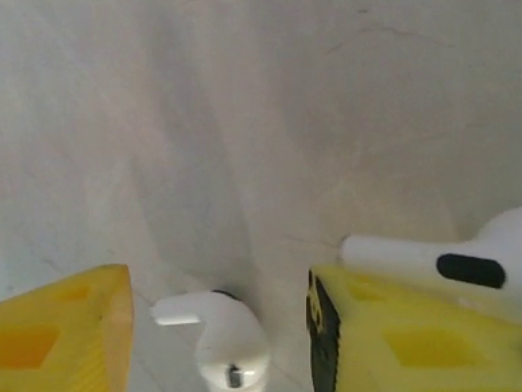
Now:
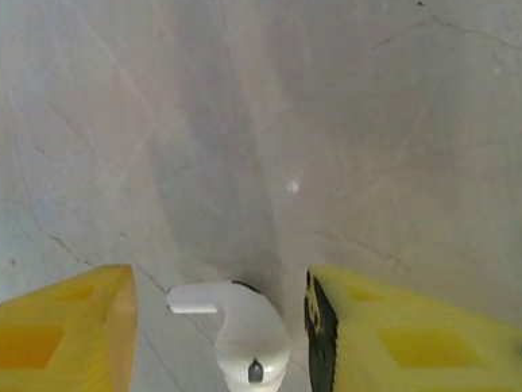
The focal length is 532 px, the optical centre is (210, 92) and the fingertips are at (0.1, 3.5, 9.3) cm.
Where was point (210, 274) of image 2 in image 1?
[193, 284]
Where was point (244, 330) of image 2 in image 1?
[226, 337]
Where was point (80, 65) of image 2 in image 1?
[64, 90]
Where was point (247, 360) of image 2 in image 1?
[228, 366]
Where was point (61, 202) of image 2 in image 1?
[52, 224]
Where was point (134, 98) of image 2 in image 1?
[114, 117]
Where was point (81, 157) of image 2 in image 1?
[69, 179]
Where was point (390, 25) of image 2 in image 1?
[337, 32]
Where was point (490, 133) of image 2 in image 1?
[435, 128]
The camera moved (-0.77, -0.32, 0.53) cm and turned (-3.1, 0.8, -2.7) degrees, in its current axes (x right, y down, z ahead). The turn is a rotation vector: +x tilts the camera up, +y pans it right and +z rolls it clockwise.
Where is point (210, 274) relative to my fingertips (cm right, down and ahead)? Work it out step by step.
In image 1: (193, 284)
Lens distortion: small
Without the rotation = (193, 284) rotated by (3.1, -0.8, 2.7) degrees = (178, 251)
Disparity in x = 178 − 210 = -32 px
Pixels from centre = 178 − 210 = -32 px
Depth = (focal length × move right − pixels from centre × move ahead) ÷ disparity = (532 × (-0.77) − (-32) × 0.53) ÷ (-32) = (-409.64 − (-16.96)) ÷ (-32) = -392.68 ÷ (-32) = 12.3 cm
Right of the camera = (x − centre x) × depth ÷ focal length = (210 − 210) × 12.3 ÷ 532 = 0.0 cm
Down from the camera = (y − centre y) × depth ÷ focal length = (274 − 92) × 12.3 ÷ 532 = 4.2 cm
From the fingertips = (right, down, depth) − fingertips = (0.0, 4.2, 12.3) − (0.1, 3.5, 9.3) = (-0.1, 0.7, 3.0) cm
Between the fingers? no
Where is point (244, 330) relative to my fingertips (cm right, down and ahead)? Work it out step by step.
In image 1: (226, 337)
Lens distortion: small
Without the rotation = (226, 337) rotated by (3.1, -0.8, 2.7) degrees = (208, 303)
Disparity in x = 208 − 244 = -36 px
Pixels from centre = 208 − 210 = -2 px
Depth = (focal length × move right − pixels from centre × move ahead) ÷ disparity = (532 × (-0.77) − (-2) × 0.53) ÷ (-36) = (-409.64 − (-1.06)) ÷ (-36) = -408.58 ÷ (-36) = 11.3 cm
Right of the camera = (x − centre x) × depth ÷ focal length = (244 − 210) × 11.3 ÷ 532 = 0.7 cm
Down from the camera = (y − centre y) × depth ÷ focal length = (330 − 92) × 11.3 ÷ 532 = 5.1 cm
From the fingertips = (right, down, depth) − fingertips = (0.7, 5.1, 11.3) − (0.1, 3.5, 9.3) = (0.6, 1.6, 2.0) cm
Between the fingers? no
